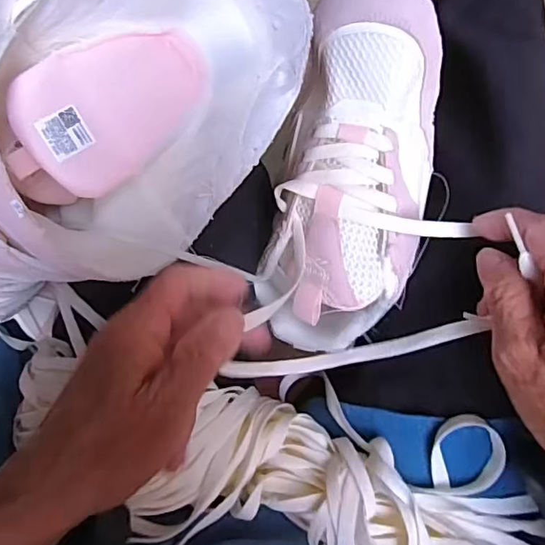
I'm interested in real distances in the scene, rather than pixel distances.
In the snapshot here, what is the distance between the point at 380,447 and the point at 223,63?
24.2 cm

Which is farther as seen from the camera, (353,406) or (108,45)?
(353,406)

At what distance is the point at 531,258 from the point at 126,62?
0.774ft

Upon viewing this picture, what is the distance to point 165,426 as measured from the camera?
0.733ft

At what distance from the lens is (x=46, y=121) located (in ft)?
0.86

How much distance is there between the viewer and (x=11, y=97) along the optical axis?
0.825ft

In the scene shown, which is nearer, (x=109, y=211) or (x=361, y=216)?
(x=361, y=216)

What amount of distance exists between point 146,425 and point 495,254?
19.0 centimetres

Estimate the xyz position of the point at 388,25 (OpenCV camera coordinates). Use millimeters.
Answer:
(58, -129, 260)

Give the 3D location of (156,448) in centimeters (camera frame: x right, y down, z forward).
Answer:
(-5.1, 7.1, 22.4)

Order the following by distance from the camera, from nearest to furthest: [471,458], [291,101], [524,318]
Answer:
[524,318] < [291,101] < [471,458]

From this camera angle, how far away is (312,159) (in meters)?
0.29

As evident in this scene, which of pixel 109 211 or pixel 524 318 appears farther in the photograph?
pixel 109 211

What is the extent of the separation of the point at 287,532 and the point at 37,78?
0.30 metres

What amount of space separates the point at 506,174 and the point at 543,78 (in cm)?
14.6

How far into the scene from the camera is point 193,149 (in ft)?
1.00

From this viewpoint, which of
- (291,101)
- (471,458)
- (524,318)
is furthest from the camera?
(471,458)

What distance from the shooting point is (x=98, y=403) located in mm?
215

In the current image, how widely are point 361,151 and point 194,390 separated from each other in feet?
0.51

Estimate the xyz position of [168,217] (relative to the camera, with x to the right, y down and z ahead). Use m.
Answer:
(-0.068, -0.037, 0.319)

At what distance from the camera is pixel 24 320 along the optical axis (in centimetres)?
50.0

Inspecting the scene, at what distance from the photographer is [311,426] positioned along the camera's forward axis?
0.35 m

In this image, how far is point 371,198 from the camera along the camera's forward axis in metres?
0.29
